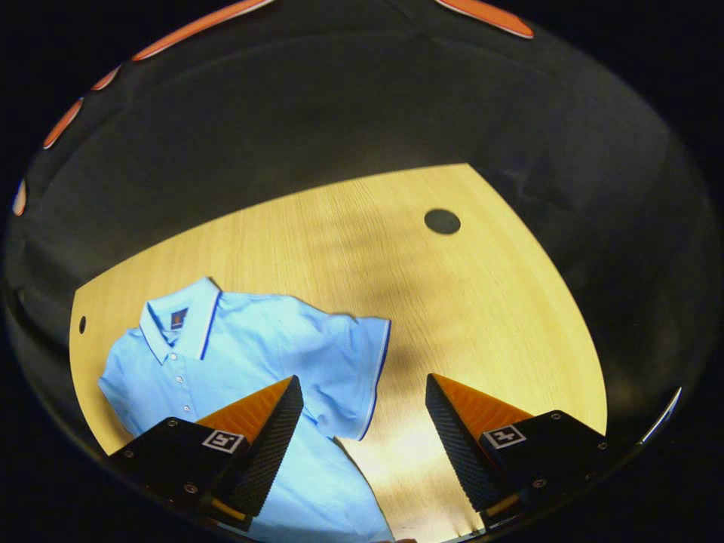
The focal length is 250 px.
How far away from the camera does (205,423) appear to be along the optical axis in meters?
0.069

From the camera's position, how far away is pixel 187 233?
1.248 ft

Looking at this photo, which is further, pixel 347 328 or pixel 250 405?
pixel 347 328

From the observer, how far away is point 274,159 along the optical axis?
0.304 meters

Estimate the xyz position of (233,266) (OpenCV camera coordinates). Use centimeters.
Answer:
(-19.2, -0.9, 32.6)

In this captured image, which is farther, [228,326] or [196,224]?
[196,224]

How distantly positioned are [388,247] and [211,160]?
29.2cm

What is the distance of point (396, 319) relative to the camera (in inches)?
10.50

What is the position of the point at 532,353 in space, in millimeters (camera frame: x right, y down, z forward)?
(208, 110, 224)

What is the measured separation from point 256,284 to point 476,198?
15.53 inches

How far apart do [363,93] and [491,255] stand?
29.8cm

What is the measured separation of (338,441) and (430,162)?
494 millimetres

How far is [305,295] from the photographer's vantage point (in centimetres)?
29.3

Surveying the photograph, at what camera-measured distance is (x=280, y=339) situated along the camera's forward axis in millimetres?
258

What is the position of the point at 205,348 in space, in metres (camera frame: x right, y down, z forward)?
(-0.198, 0.109, 0.245)

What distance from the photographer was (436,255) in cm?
31.6

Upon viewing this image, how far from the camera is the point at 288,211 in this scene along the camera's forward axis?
38.6cm

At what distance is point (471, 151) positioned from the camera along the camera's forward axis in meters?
0.364

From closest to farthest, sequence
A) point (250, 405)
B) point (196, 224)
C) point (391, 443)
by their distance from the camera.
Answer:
1. point (250, 405)
2. point (391, 443)
3. point (196, 224)

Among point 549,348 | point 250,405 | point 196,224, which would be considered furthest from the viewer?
point 196,224

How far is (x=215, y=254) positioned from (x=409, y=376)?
0.350m

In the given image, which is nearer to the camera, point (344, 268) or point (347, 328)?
point (347, 328)

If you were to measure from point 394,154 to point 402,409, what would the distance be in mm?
404
